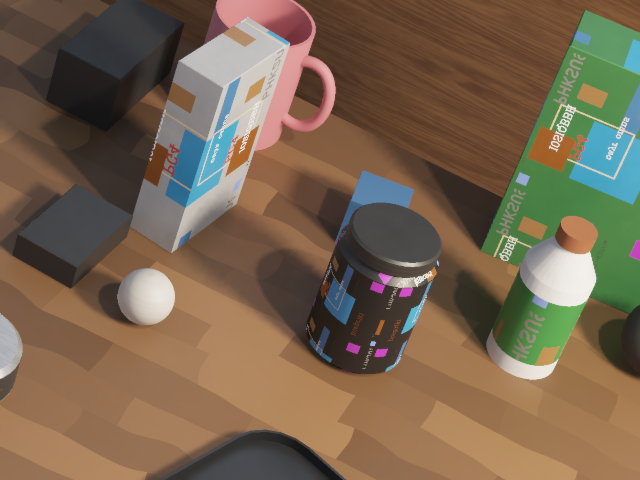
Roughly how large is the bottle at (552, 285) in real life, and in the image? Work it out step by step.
Actual span ~ 14.0 cm
Opposite edges: (512, 373), (583, 219)
Span in pixels = sqrt((583 - 512)**2 + (373 - 219)**2) = 170 px
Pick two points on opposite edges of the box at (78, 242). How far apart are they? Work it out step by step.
Actual span ~ 5.8 cm
Opposite edges: (47, 209), (97, 263)
Span in pixels = sqrt((97 - 47)**2 + (263 - 209)**2) = 74 px
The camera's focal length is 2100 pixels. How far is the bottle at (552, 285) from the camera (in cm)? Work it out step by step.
Distance = focal length * actual span / span in pixels = 2100 * 14.0 / 170 = 172.9 cm
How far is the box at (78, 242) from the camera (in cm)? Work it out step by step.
Distance = focal length * actual span / span in pixels = 2100 * 5.8 / 74 = 164.6 cm
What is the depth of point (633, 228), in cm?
171.6
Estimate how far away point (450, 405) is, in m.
1.610
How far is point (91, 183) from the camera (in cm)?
169.3
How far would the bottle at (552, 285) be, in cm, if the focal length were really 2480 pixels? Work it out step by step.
Distance = focal length * actual span / span in pixels = 2480 * 14.0 / 170 = 204.2 cm
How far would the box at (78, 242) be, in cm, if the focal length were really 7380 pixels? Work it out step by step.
Distance = focal length * actual span / span in pixels = 7380 * 5.8 / 74 = 578.4 cm
